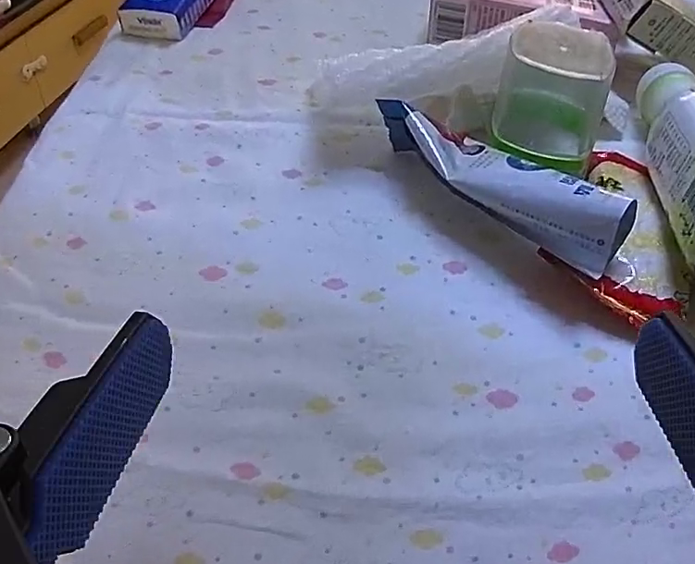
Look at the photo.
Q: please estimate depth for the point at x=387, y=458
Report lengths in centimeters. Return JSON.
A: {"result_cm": 18.0}
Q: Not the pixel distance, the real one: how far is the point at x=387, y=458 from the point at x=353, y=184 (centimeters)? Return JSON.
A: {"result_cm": 13.1}
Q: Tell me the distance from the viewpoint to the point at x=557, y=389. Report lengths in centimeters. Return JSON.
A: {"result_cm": 19.2}
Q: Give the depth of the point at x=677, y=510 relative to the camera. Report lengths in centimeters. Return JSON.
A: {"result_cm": 15.8}
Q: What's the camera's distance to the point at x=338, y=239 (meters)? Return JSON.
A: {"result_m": 0.239}
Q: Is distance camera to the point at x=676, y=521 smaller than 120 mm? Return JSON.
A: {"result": false}
